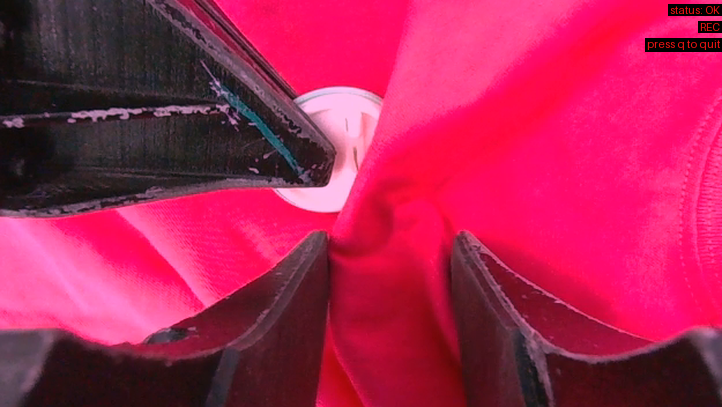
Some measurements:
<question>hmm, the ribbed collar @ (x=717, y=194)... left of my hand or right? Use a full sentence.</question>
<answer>Horizontally, the ribbed collar @ (x=717, y=194) is offset from the gripper to the right.</answer>
